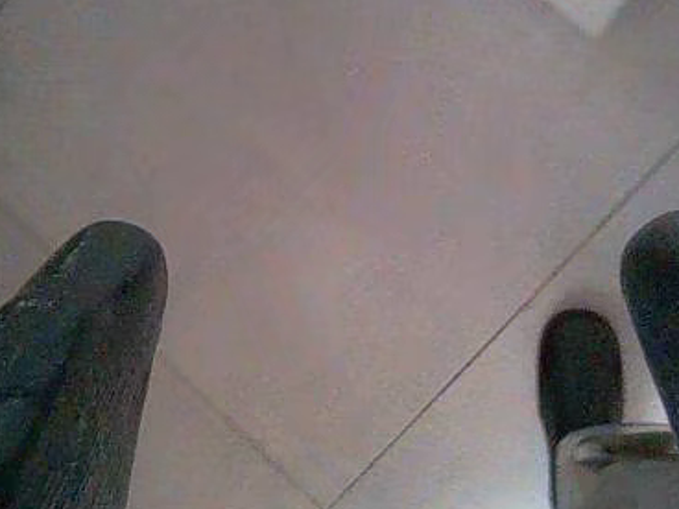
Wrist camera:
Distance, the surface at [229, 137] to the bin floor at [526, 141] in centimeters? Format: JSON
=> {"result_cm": null}
What's the distance from my viewpoint to the surface at [229, 220] in centimeters? Format: JSON
=> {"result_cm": 68.6}
How far is the pale tiled floor at [309, 152] to the surface at [130, 353] in centimeters? Format: JSON
=> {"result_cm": 58.1}
How far from the camera would you say the surface at [427, 270] is in centimeters? Format: JSON
=> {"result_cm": 65.0}
